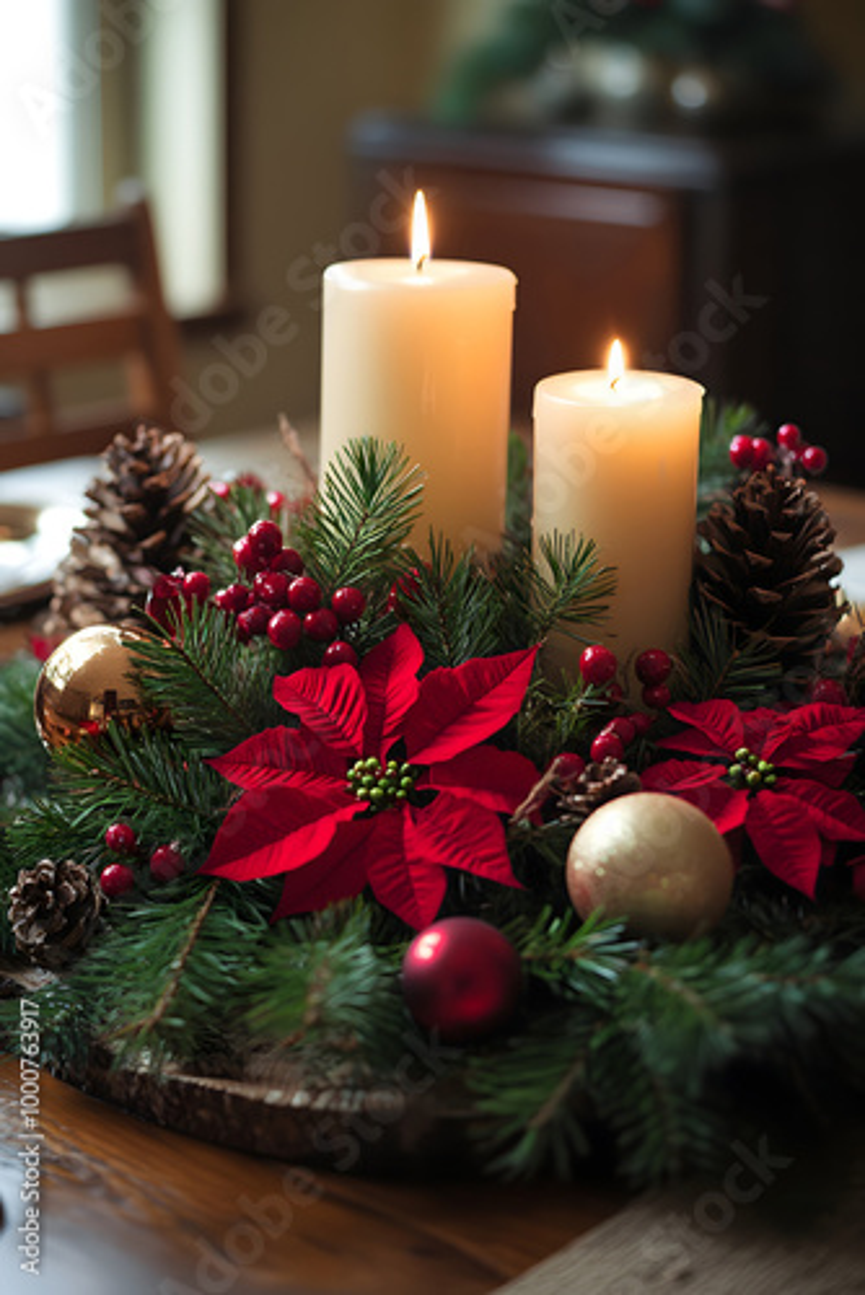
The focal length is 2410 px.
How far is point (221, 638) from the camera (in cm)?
89.2
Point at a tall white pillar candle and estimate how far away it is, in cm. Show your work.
Pixel: (426, 382)
Endpoints: (387, 260), (480, 550)
Apparent size = sqrt((480 - 387)^2 + (550 - 260)^2) = 305 px
Actual size ≈ 11.7 cm
Distance from the camera = focal length * actual size / apparent size = 2410 * 11.7 / 305 = 92.4 cm
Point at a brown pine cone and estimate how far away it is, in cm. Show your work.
Pixel: (53, 912)
Endpoints: (40, 964), (66, 861)
Apparent size = sqrt((66 - 40)^2 + (964 - 861)^2) = 106 px
Actual size ≈ 3.8 cm
Distance from the camera = focal length * actual size / apparent size = 2410 * 3.8 / 106 = 86.4 cm
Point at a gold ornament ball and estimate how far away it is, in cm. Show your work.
Pixel: (651, 866)
Endpoints: (571, 843), (731, 889)
Apparent size = sqrt((731 - 571)^2 + (889 - 843)^2) = 166 px
Actual size ≈ 5.6 cm
Distance from the camera = focal length * actual size / apparent size = 2410 * 5.6 / 166 = 81.3 cm
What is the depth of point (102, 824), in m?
0.893
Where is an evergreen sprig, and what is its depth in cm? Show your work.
Pixel: (361, 516)
Endpoints: (332, 589), (392, 444)
Apparent size = sqrt((392 - 332)^2 + (589 - 444)^2) = 157 px
Actual size ≈ 5.9 cm
Distance from the camera = focal length * actual size / apparent size = 2410 * 5.9 / 157 = 90.6 cm
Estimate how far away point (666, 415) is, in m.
0.876
